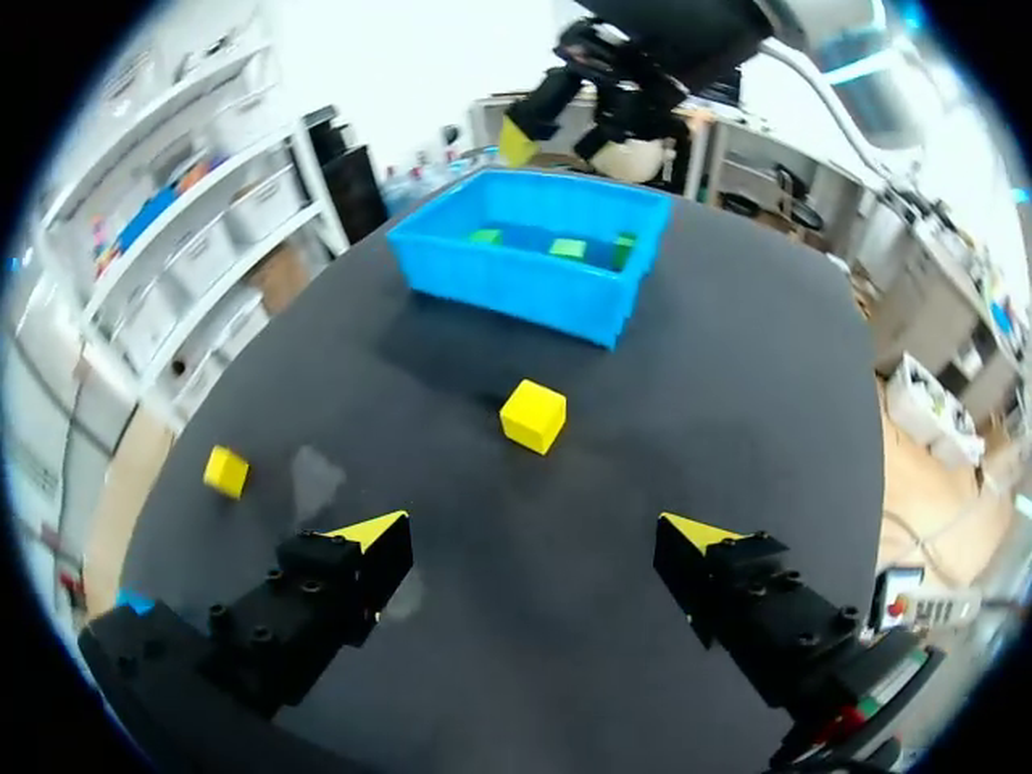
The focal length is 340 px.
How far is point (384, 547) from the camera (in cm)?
8.6
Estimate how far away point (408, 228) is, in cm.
28.1
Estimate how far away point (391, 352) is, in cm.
28.4
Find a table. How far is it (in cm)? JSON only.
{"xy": [532, 661], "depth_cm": 14.6}
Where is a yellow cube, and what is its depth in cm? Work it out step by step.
Location: (532, 416)
Edges: (519, 443), (547, 387)
Size in the image = √((547 − 519)² + (443 − 387)²) = 63 px
Real size ≈ 4.0 cm
Distance = focal length × real size ÷ size in the image = 340 × 4.0 ÷ 63 = 21.6 cm
